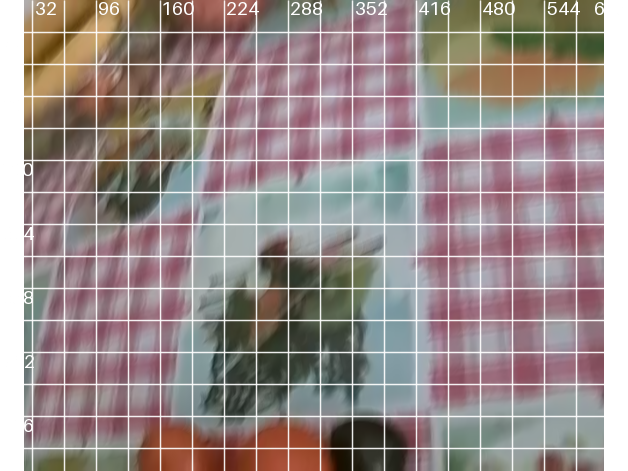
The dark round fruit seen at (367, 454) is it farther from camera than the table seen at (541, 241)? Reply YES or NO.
NO
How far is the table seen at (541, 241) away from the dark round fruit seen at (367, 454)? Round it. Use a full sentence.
Going straight from the table seen at (541, 241) to the dark round fruit seen at (367, 454) covers 10 centimeters.
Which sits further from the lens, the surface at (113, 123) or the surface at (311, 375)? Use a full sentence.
Between the surface at (113, 123) and the surface at (311, 375), the one that lies farther from the camera is the surface at (113, 123).
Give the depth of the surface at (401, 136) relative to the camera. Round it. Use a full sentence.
Measured from the camera, the surface at (401, 136) is 26 centimeters away.
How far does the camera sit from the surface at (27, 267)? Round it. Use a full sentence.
The estimated depth of the surface at (27, 267) from the camera is 37 centimeters.
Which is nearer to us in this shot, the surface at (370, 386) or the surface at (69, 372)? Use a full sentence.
Of the surface at (370, 386) and the surface at (69, 372), the camera is closer to the surface at (370, 386).
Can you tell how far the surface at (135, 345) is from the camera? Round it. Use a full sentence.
Along the camera's viewing axis, the surface at (135, 345) is 27 centimeters out.
